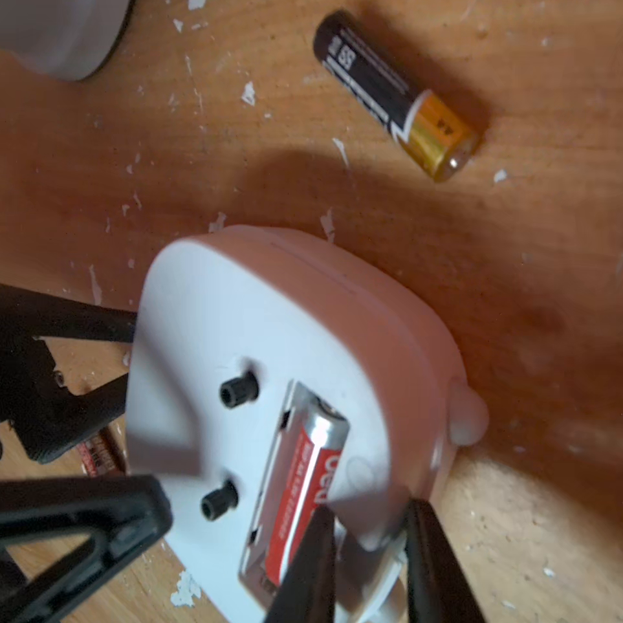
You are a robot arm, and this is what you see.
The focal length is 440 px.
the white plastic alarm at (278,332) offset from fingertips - 2 centimetres to the left / 3 centimetres up / 2 centimetres forward
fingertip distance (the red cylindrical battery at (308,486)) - 2 centimetres
